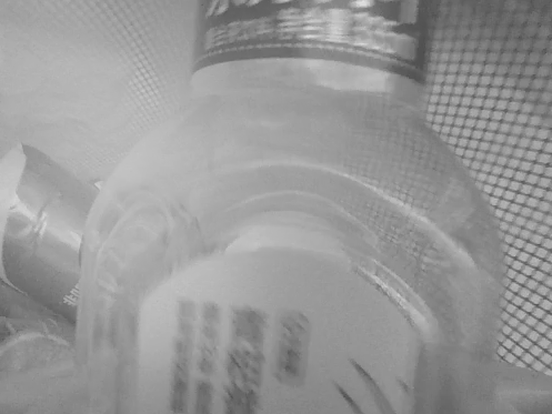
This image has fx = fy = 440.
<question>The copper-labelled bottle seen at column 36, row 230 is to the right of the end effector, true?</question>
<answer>no</answer>
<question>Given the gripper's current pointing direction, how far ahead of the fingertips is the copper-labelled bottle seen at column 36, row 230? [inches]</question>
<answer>3.3 inches</answer>
